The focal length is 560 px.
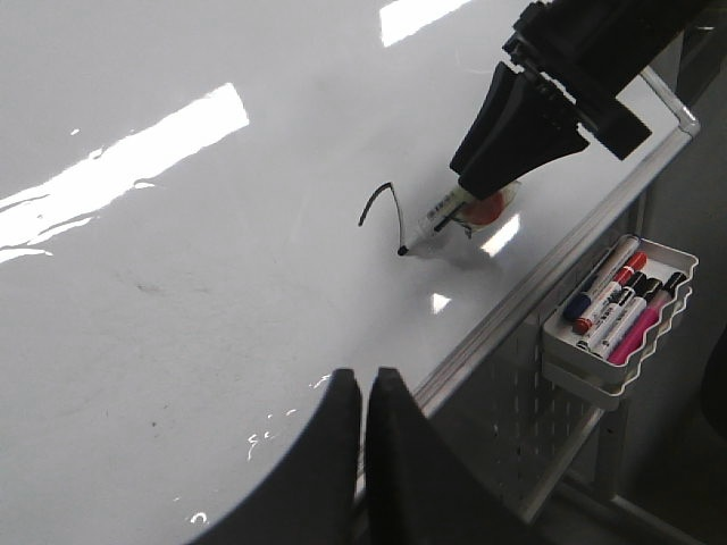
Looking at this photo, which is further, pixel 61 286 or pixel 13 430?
pixel 61 286

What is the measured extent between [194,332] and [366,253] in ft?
0.38

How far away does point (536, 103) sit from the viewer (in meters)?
0.30

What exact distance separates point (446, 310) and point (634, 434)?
90.3cm

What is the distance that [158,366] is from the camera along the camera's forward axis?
0.29m

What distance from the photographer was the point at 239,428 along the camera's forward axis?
294 millimetres

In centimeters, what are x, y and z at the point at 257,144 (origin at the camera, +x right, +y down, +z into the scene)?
(-6.7, -6.6, 35.3)

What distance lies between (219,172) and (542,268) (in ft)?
0.79

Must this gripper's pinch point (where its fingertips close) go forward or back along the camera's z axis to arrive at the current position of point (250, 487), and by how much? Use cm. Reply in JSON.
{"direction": "forward", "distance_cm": 17.1}

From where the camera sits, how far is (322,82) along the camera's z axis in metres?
0.39

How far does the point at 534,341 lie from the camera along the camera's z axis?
578 mm

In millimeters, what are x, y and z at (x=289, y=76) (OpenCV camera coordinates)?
(-51, -117, 379)

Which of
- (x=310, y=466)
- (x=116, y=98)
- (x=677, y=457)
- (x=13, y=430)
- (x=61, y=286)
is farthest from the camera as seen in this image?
(x=677, y=457)

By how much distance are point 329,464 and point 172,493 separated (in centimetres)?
23.3

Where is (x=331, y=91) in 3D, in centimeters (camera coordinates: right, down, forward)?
(-2.3, -11.0, 38.9)

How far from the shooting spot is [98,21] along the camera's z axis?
1.109 ft

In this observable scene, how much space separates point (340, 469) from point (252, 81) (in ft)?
1.08

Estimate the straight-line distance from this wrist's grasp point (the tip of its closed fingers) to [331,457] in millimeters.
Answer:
38

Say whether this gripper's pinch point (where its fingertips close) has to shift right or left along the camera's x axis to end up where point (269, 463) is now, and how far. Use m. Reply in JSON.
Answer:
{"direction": "left", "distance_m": 0.049}

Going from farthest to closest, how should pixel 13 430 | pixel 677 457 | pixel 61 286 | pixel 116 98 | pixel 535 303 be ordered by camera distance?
pixel 677 457
pixel 535 303
pixel 116 98
pixel 61 286
pixel 13 430

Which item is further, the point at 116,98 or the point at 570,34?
the point at 116,98

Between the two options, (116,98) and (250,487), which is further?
(116,98)

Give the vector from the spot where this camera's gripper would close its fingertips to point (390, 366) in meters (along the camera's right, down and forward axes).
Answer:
(0.016, 0.037, 0.222)

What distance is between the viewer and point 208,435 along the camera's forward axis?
0.943 feet

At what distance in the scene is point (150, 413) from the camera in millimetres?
281

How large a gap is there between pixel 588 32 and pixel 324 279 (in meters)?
0.20

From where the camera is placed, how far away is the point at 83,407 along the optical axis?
27.0 cm
